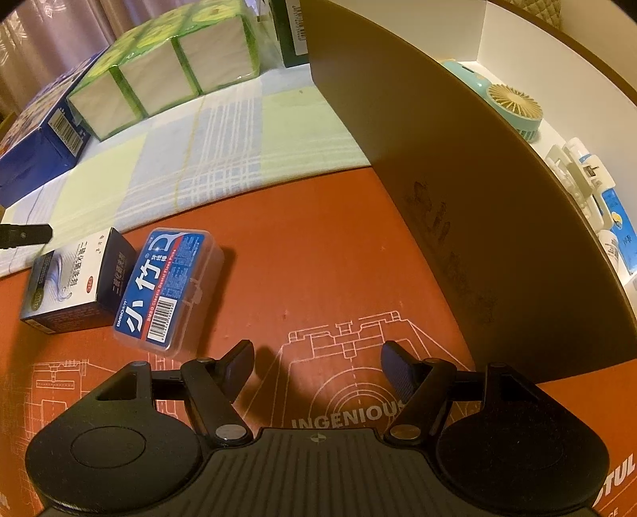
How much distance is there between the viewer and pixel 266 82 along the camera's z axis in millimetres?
296

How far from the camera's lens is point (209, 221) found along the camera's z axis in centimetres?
21.8

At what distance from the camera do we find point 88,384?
0.554 ft

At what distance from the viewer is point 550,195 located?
0.065 m

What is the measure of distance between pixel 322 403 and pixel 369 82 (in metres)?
0.193

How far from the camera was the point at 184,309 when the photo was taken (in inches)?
6.42

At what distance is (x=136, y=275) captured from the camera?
16.9 centimetres

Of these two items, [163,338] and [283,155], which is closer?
[163,338]

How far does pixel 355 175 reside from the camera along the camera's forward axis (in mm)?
221

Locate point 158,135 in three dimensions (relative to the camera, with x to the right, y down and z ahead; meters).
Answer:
(-0.181, -0.160, 0.278)

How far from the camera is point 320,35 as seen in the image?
19.1 centimetres

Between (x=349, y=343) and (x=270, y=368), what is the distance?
0.048 metres

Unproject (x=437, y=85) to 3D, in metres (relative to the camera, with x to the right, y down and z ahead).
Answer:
(0.048, -0.077, 0.096)

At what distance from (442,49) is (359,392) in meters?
0.384

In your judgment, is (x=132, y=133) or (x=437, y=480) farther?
(x=132, y=133)

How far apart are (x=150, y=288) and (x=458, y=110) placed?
0.186 meters

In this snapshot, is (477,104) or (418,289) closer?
(477,104)

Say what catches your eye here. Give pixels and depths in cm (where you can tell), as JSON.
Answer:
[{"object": "clear plastic dental floss case", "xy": [169, 286]}, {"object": "teal fan", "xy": [514, 107], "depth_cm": 19.4}, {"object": "small dark carton", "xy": [76, 282], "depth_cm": 16.4}, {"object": "brown cardboard box", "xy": [458, 191], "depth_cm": 11.7}, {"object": "orange mat", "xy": [319, 259], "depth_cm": 19.3}]
